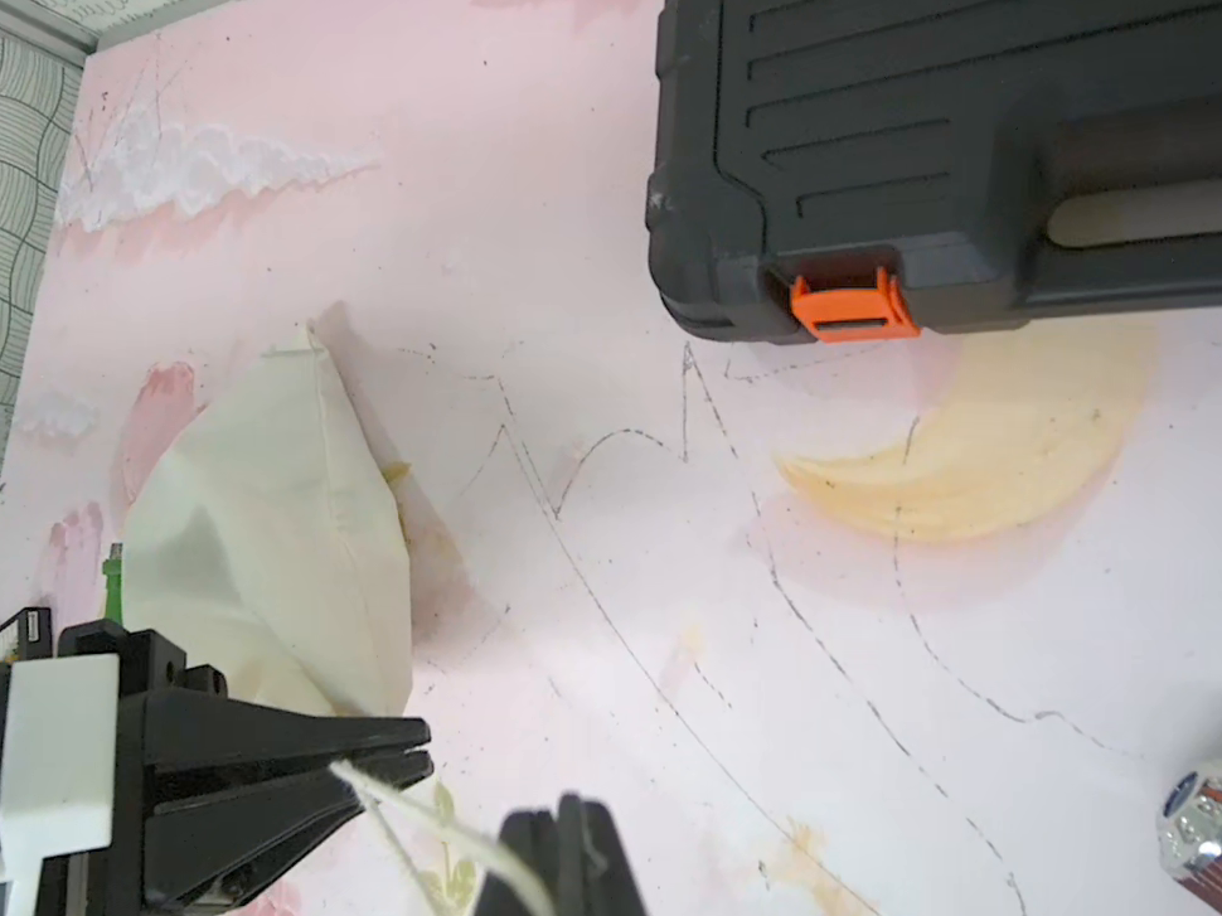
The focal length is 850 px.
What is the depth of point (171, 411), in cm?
61.9
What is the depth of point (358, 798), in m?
0.26
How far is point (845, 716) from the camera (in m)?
0.32
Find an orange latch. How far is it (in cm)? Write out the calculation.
Pixel: (840, 311)
Edge pixels: (797, 317), (903, 301)
Apparent span = sqrt((903 - 797)^2 + (317 - 301)^2) = 107 px
True span: about 3.5 cm
Distance from the camera = focal length * true span / apparent span = 850 * 3.5 / 107 = 27.8 cm
